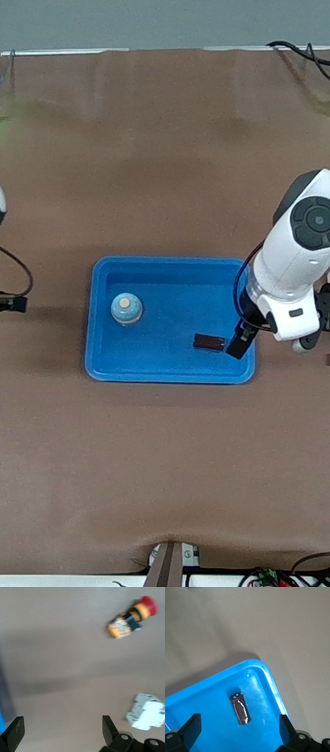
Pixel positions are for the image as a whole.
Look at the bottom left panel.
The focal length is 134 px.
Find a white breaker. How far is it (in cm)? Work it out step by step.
Location: (147, 711)
Endpoints: (139, 729), (156, 697)
Size in the image = √((156 − 139)² + (729 − 697)²) = 36 px
Real size ≈ 8.4 cm
Distance from the camera = focal length × real size ÷ size in the image = 134 × 8.4 ÷ 36 = 31.3 cm
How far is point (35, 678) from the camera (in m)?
0.285
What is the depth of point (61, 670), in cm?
28.2
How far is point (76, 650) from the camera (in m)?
0.269
